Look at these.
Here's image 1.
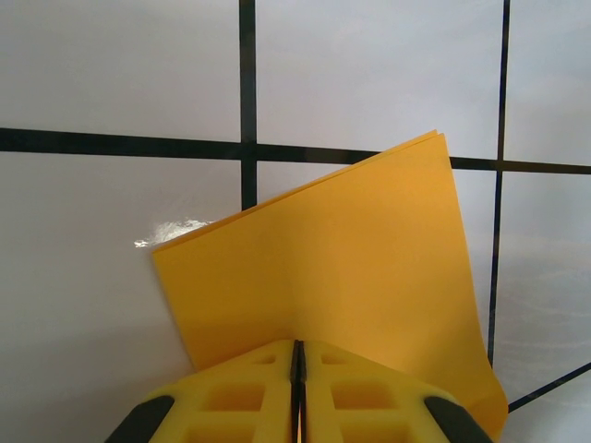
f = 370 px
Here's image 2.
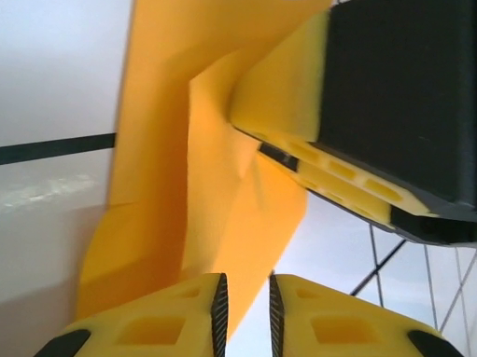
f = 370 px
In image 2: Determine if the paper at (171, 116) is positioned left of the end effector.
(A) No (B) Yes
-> B
